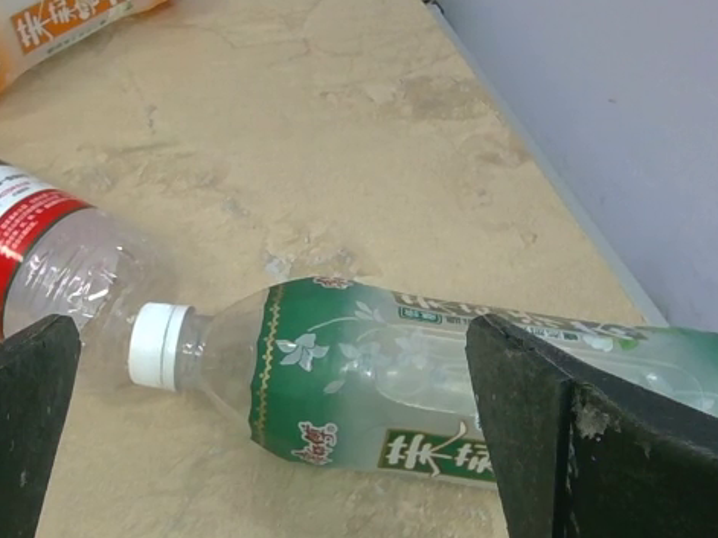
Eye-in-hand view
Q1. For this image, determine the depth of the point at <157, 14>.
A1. It's about 411 millimetres away.

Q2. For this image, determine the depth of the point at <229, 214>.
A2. It's about 315 millimetres away.

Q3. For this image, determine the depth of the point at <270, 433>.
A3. It's about 209 millimetres away.

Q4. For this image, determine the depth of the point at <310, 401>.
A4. It's about 203 millimetres away.

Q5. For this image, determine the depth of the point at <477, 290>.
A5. It's about 308 millimetres away.

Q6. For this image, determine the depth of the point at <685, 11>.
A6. It's about 318 millimetres away.

